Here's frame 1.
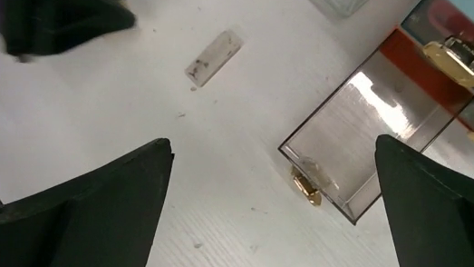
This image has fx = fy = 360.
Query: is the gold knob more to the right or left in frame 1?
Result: right
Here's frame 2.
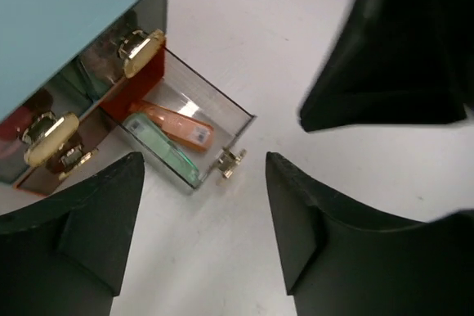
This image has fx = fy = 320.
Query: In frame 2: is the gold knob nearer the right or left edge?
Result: left
